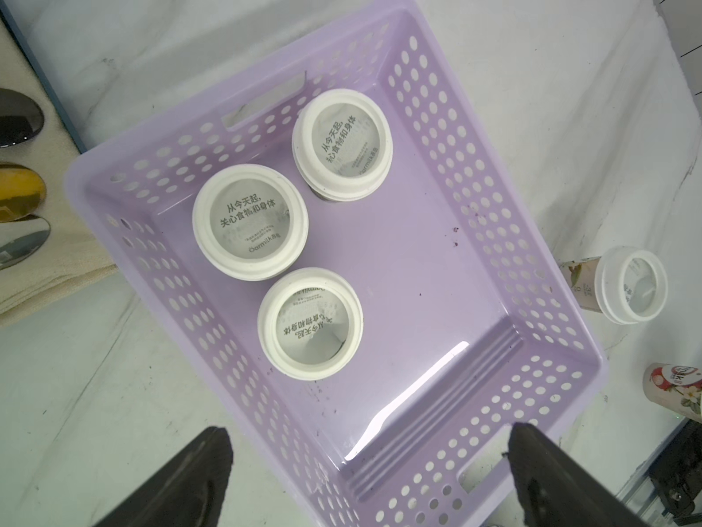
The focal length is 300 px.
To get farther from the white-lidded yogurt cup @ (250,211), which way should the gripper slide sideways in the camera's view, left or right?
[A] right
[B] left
A
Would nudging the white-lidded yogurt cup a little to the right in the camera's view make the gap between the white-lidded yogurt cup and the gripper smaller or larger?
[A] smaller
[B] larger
A
